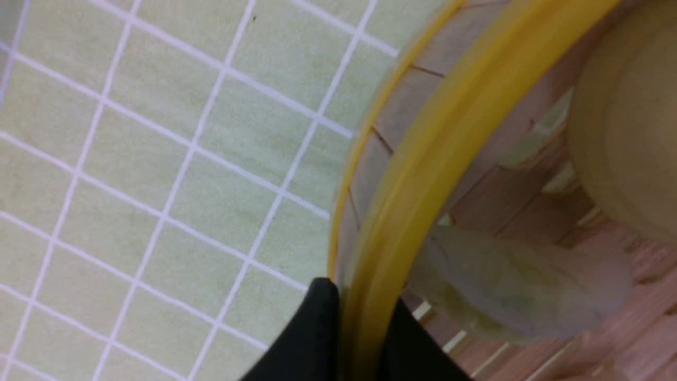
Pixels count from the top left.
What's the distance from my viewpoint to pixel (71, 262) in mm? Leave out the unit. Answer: 233
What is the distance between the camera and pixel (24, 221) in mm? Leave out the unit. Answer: 230
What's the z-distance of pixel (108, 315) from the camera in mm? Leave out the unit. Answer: 238
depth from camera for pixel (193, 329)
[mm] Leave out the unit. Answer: 236
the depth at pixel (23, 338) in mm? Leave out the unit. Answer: 244
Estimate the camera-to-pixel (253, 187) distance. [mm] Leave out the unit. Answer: 217
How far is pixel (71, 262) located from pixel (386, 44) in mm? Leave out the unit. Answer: 181
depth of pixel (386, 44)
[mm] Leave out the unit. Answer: 200
